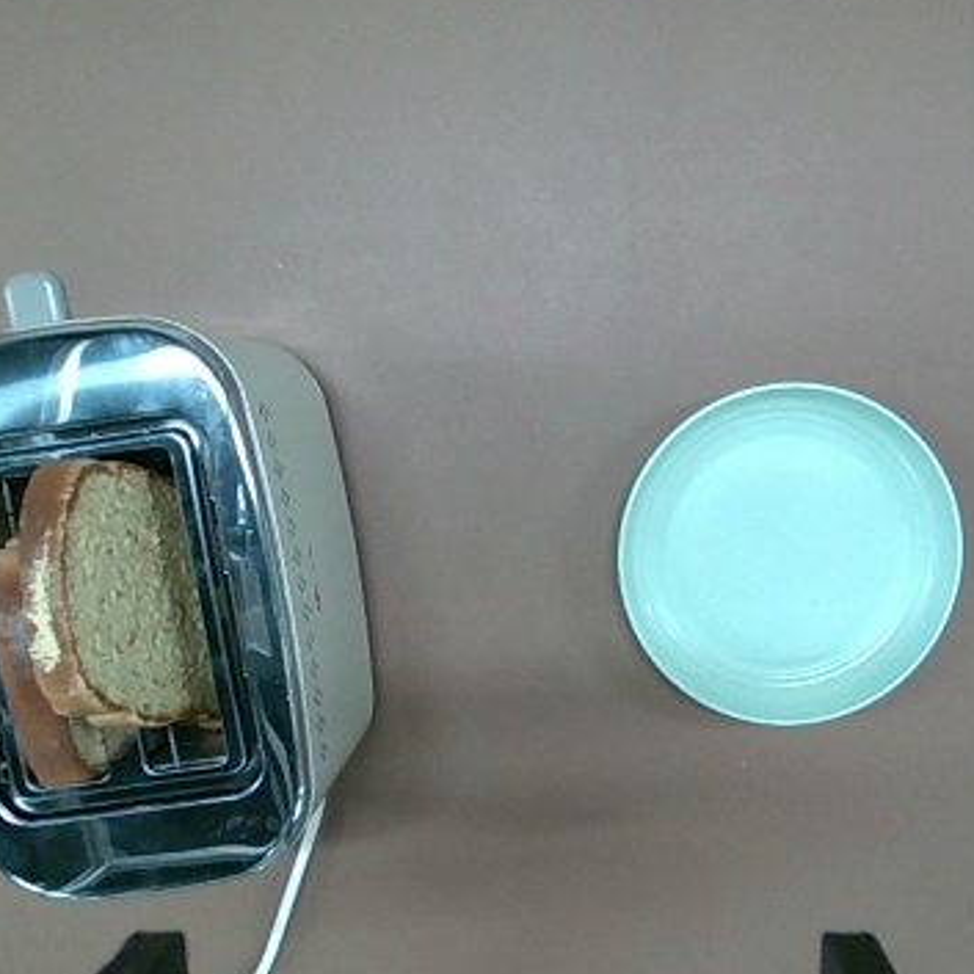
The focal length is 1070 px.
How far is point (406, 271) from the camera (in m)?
0.616
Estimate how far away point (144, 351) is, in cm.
44.0
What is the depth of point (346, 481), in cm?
63.0
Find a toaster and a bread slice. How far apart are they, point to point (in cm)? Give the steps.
Toaster: at (208, 801), depth ≈ 46.4 cm
Bread slice: at (114, 616), depth ≈ 42.2 cm
Difference across the image ≈ 8.6 cm
Depth difference = 46.4 - 42.2 = 4.2 cm
Straight-line distance = √(difference across the image² + depth difference²) = √(8.6² + 4.2²) = 9.6 cm
